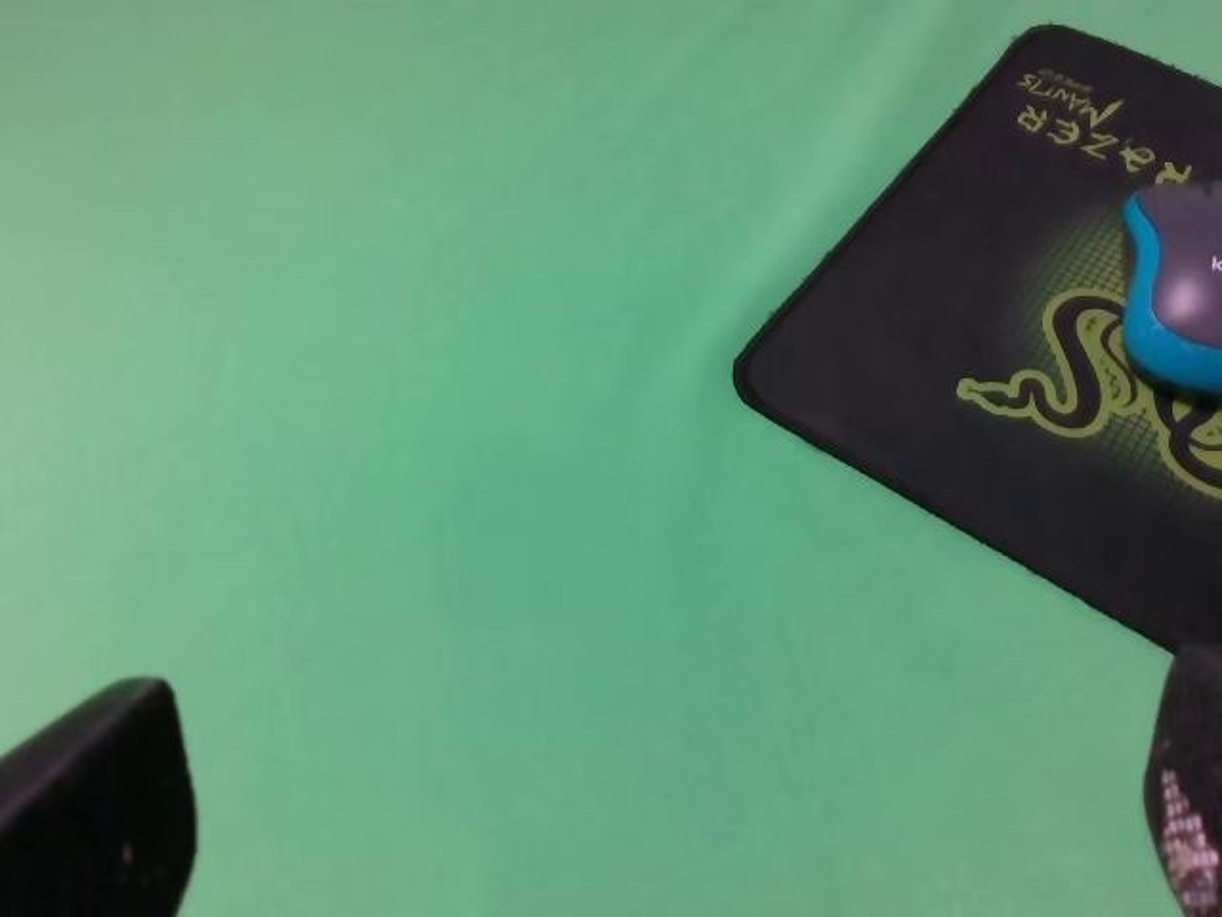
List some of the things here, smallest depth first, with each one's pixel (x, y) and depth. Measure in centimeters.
- blue computer mouse: [1173, 316], 40.1 cm
- black mouse pad: [961, 346], 43.2 cm

